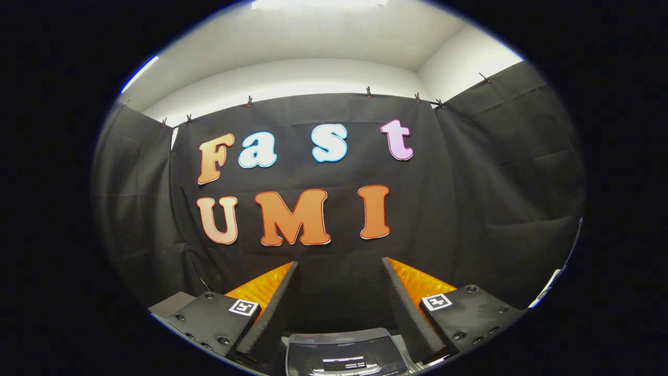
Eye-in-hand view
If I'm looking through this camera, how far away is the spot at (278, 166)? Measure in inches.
about 34.4 in
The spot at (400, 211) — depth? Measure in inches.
about 35.7 in
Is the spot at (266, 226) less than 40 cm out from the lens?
no
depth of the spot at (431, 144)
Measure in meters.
about 0.960 m
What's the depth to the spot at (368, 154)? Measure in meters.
about 0.910 m
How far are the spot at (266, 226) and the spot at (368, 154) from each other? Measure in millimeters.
about 717 mm
